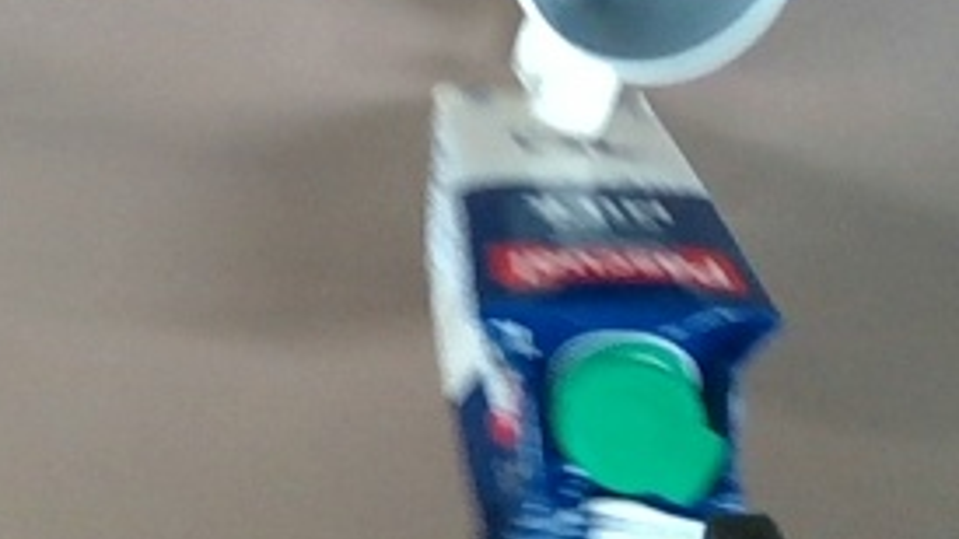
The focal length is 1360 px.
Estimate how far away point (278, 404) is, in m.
0.506
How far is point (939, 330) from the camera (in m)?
0.496
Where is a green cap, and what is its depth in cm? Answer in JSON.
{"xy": [631, 425], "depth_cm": 29.6}
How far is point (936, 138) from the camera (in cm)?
47.9
